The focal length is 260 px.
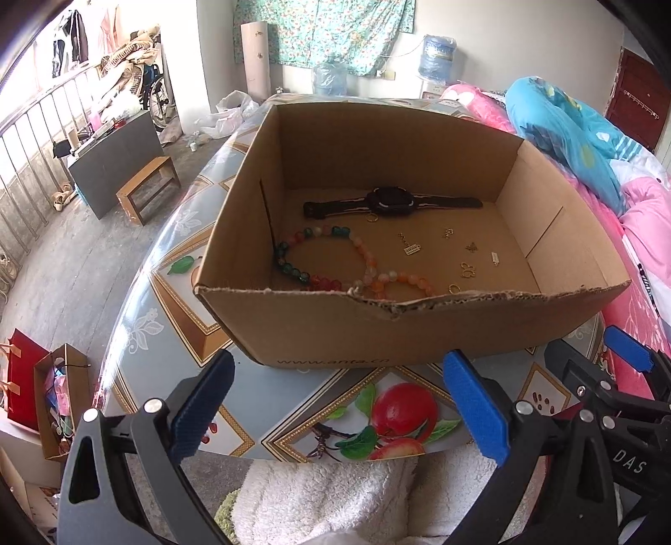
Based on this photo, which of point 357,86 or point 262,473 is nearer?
point 262,473

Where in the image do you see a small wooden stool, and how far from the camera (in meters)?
(147, 189), 0.922 meters

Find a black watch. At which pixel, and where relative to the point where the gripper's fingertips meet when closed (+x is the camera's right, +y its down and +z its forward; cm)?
(388, 200), offset (5.5, -12.1, 12.6)

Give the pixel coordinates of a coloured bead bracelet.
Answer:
[331, 260]

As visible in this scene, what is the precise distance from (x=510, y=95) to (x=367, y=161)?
50.3 centimetres

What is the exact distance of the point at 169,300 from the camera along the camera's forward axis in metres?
0.20

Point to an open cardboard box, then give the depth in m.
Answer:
(420, 331), 0.115 m

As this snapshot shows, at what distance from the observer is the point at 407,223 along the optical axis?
0.846 feet

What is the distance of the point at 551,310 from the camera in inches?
4.14

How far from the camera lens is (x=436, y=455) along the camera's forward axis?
18.6cm

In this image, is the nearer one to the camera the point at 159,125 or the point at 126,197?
the point at 126,197

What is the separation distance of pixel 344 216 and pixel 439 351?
0.17 metres

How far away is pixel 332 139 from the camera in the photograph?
0.759ft

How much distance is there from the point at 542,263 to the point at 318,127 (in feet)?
0.89

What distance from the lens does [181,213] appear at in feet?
0.86

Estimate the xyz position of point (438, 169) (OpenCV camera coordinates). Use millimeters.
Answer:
(116, -129, 257)

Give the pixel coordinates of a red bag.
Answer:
(21, 377)

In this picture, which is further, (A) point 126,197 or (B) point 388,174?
(A) point 126,197

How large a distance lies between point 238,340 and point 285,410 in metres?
0.07

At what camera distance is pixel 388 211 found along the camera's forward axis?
0.25 m

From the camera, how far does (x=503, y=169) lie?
0.800 ft

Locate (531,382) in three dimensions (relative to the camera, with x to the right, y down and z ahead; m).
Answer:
(0.173, 0.088, 0.167)
